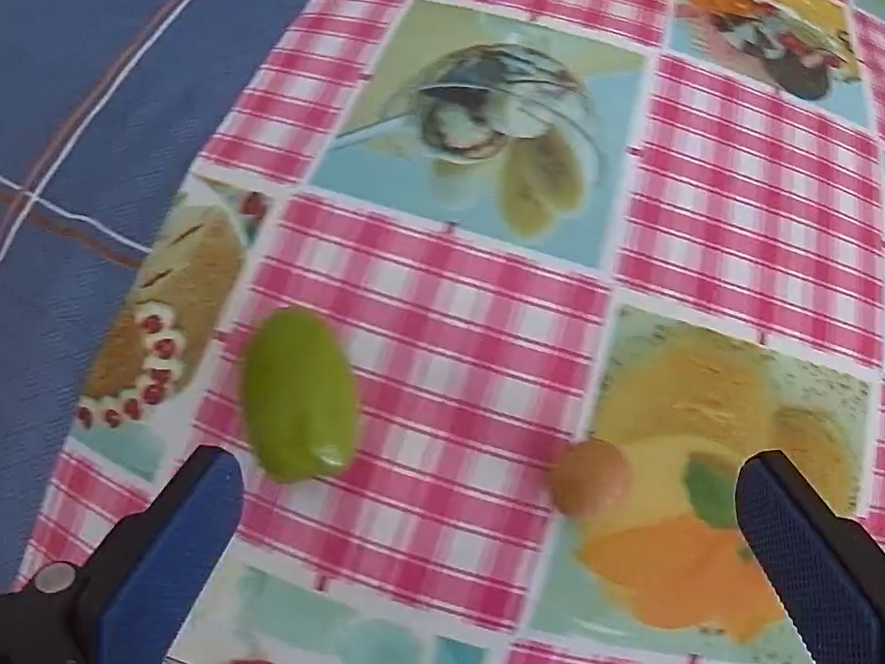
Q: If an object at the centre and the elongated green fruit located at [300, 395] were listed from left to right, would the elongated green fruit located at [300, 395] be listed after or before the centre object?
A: before
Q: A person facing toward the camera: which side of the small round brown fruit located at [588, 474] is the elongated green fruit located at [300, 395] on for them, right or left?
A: right
